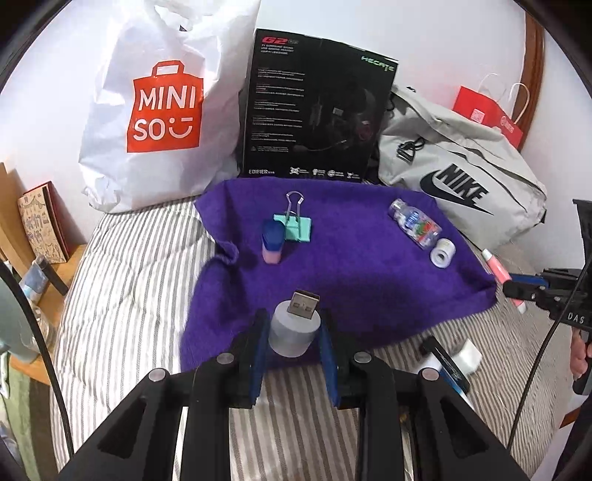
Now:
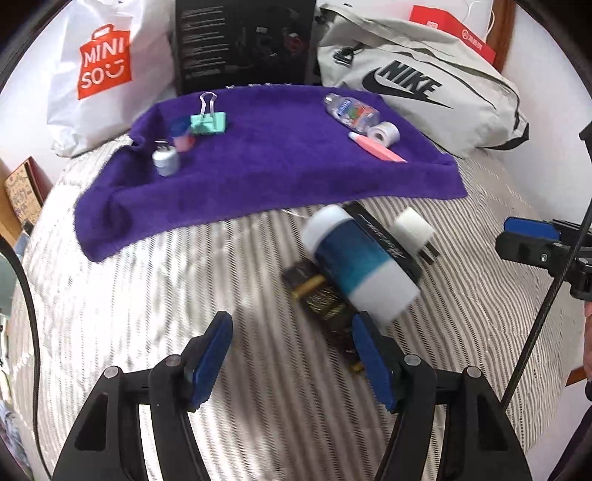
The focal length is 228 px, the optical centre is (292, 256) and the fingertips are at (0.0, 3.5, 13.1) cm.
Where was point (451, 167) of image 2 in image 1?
[491, 288]
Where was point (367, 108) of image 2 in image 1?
[433, 224]
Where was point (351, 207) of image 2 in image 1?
[429, 340]
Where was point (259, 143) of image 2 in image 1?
[347, 263]
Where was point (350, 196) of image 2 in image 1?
[424, 326]
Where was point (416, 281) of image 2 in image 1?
[466, 394]
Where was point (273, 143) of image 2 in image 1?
[360, 264]
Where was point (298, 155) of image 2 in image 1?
[382, 281]
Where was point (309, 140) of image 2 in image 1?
[387, 259]
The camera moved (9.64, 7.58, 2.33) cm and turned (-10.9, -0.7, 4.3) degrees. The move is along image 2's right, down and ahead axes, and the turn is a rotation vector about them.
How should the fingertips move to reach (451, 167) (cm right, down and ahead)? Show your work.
Same point in image 1: (491, 288)
Lens distortion: too large to triangulate
Depth by eye: about 18.0 cm
Right of the camera: about 16.6 cm
Down from the camera: about -9.3 cm
Offset = (right, down, depth) - fingertips = (16.6, -9.3, 18.0) - (0.0, 3.5, 13.1) = (16.6, -12.8, 4.9) cm
Is that point where the fingertips would close? no
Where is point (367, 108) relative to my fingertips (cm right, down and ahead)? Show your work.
Same point in image 1: (433, 224)
Lens distortion: too large to triangulate
Depth by eye: about 22.5 cm
Right of the camera: about 9.3 cm
Down from the camera: about -18.3 cm
Offset = (right, down, depth) - fingertips = (9.3, -18.3, 22.5) - (0.0, 3.5, 13.1) = (9.3, -21.8, 9.4) cm
Is that point where the fingertips would close? no
